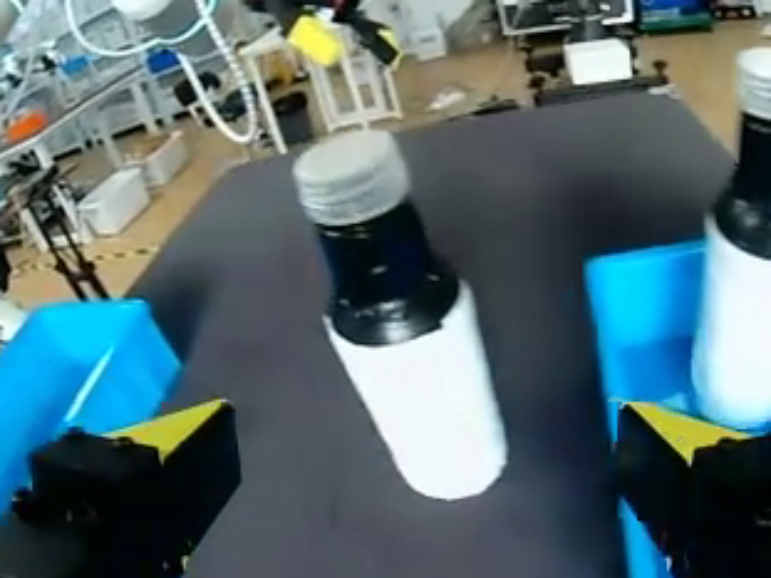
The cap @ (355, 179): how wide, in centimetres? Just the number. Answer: 3.8
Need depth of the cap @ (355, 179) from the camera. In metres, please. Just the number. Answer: 0.177
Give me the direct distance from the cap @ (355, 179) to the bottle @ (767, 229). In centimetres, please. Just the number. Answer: 16.7
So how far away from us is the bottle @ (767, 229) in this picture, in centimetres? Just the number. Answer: 19.2
